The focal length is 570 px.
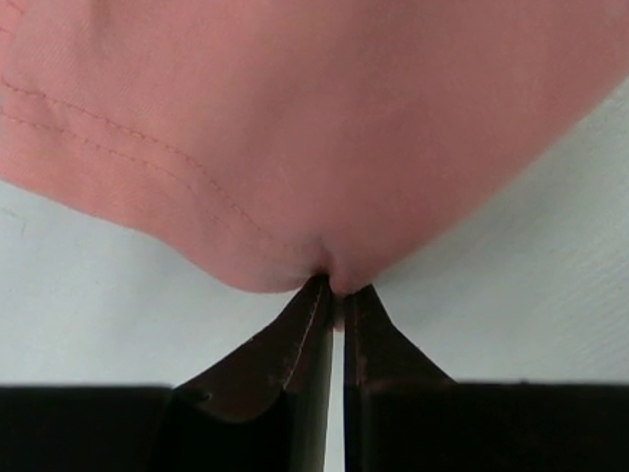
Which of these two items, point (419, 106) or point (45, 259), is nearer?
point (419, 106)

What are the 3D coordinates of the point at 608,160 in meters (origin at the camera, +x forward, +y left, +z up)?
(0.117, -0.064, 0.016)

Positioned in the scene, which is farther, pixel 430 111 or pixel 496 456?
pixel 430 111

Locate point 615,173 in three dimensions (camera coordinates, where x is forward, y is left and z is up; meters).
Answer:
(0.119, -0.066, 0.014)

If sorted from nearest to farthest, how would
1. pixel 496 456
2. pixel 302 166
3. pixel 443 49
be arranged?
pixel 496 456 < pixel 443 49 < pixel 302 166

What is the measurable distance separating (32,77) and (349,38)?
0.233 ft

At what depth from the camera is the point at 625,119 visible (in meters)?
0.111

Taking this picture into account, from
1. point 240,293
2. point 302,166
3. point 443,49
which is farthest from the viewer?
point 240,293

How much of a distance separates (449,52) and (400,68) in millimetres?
10

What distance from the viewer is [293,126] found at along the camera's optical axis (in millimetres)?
126

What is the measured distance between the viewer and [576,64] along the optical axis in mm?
105

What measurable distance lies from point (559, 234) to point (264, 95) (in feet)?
0.249

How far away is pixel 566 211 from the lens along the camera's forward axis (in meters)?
0.126

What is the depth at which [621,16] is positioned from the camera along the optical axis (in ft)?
0.324

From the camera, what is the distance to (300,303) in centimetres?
12.5

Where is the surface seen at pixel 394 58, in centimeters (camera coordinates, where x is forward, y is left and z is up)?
(11.3, -1.6, 3.6)

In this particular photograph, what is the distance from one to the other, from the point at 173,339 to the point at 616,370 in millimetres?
132

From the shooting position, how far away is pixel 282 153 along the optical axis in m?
0.130

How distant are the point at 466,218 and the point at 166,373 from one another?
0.376 feet

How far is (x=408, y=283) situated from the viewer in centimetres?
14.8

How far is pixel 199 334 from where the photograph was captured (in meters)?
0.177

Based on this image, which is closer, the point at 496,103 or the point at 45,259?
the point at 496,103
